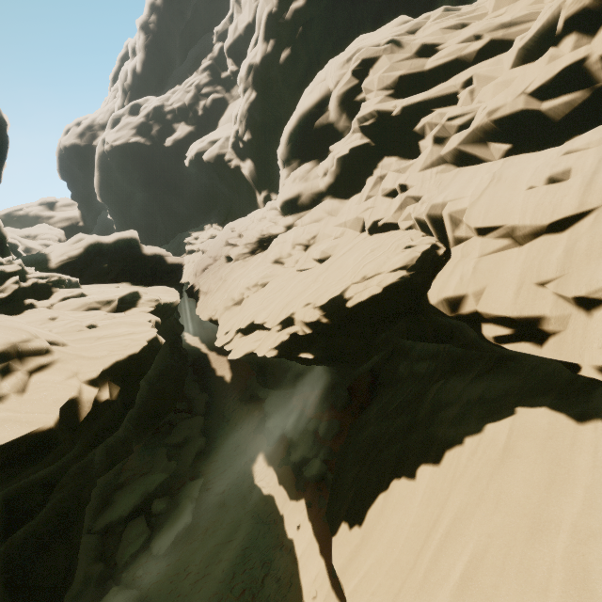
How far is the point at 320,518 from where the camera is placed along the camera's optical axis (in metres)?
16.0

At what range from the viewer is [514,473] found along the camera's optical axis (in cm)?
743

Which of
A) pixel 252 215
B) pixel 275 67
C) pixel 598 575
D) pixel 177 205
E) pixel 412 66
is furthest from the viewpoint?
pixel 177 205

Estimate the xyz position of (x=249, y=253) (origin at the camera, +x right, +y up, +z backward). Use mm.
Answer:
(-4646, 4305, -27281)

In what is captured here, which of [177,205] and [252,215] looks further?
[177,205]

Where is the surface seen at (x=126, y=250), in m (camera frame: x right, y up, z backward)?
(-15.73, 4.54, -27.14)

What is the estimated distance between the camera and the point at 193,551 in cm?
1623

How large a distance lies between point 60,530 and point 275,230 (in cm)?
2228

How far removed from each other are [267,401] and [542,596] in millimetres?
22352

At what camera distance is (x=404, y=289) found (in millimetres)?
11617

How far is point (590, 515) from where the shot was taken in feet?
18.5

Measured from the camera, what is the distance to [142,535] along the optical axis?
16.7 meters

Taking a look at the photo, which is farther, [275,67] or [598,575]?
[275,67]

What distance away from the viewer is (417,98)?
15812 millimetres

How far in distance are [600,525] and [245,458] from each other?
20977 millimetres

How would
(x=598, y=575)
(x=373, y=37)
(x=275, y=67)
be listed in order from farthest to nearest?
(x=275, y=67)
(x=373, y=37)
(x=598, y=575)

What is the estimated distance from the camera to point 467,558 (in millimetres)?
6695

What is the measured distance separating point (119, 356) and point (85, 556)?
14533 mm

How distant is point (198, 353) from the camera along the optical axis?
133 ft

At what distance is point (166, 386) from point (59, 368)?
14840 millimetres

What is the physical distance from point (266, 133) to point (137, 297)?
115ft

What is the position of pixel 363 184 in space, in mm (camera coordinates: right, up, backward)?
(4104, 7622, -19750)
